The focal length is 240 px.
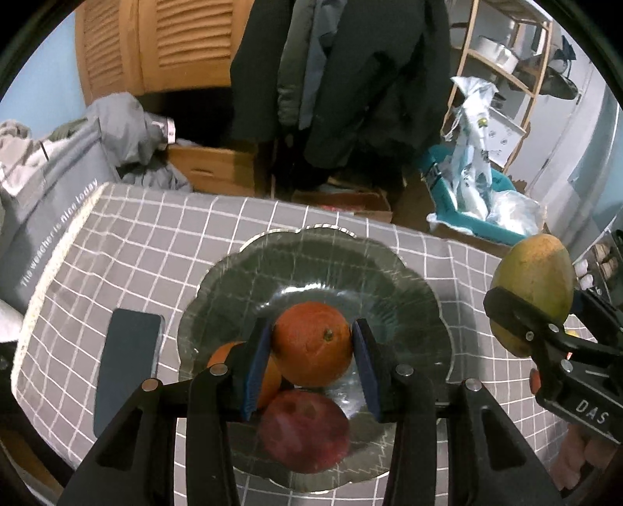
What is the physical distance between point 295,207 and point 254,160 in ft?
1.420

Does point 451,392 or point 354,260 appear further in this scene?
point 354,260

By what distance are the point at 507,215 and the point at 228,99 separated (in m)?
0.891

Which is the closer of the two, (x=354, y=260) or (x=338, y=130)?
(x=354, y=260)

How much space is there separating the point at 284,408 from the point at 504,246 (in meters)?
0.601

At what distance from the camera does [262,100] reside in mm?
408

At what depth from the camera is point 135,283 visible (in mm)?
237

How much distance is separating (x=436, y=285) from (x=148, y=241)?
1.239 feet

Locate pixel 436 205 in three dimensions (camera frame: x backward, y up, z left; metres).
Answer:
(-0.458, 0.125, -0.275)

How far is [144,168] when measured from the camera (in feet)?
1.810

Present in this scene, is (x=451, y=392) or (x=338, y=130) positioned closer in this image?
(x=451, y=392)

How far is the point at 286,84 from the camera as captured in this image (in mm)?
375

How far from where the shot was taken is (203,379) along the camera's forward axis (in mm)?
66

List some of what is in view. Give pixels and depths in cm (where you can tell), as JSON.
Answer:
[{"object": "glass plate", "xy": [409, 280]}, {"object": "orange", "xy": [311, 344], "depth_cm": 10.2}]

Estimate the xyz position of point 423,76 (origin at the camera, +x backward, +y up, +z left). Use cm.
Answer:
(-34.2, 38.8, -23.8)

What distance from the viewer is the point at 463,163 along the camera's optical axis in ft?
1.364

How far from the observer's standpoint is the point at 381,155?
53.2 cm

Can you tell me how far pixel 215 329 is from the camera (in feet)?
0.698
